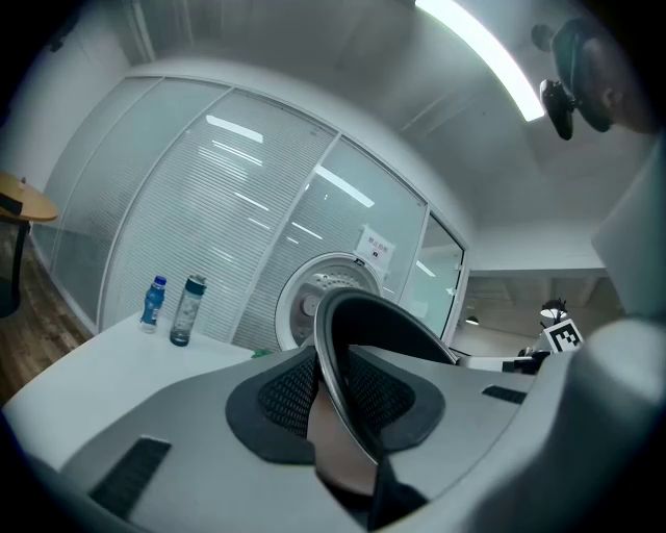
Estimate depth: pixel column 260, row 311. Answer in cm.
About 91.1 cm.

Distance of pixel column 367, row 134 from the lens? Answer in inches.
About 48.4 in.

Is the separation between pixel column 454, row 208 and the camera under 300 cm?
Yes.

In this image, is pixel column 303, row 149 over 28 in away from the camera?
Yes.

